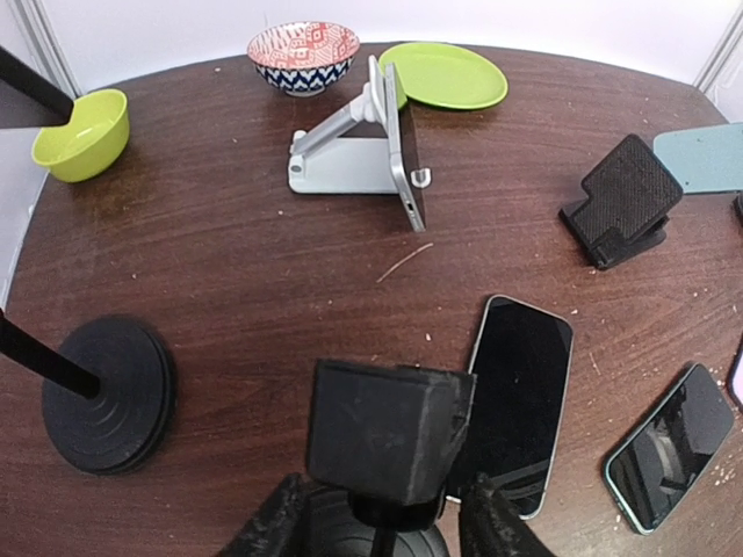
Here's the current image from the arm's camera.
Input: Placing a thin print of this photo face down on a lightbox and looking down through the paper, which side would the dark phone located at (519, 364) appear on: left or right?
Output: left
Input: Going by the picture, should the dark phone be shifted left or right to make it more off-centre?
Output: right
